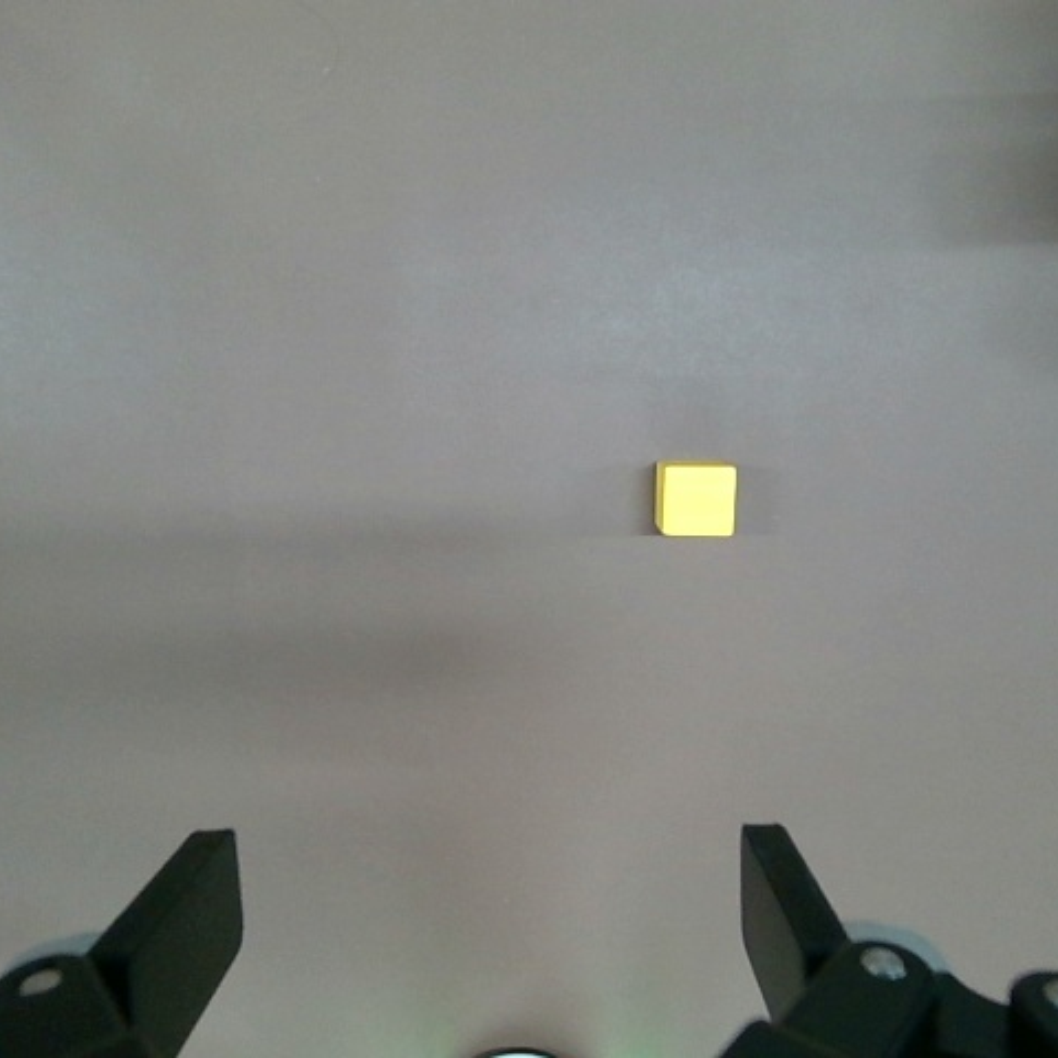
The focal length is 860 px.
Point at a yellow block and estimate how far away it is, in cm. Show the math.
Location: (697, 494)
Edge pixels: (655, 499), (735, 499)
Apparent size = 735 − 655 = 80 px
Actual size ≈ 5.6 cm
Depth = focal length × actual size / apparent size = 860 × 5.6 / 80 = 60.2 cm
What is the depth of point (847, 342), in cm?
62.4
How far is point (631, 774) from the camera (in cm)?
67.9
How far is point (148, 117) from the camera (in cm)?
60.6
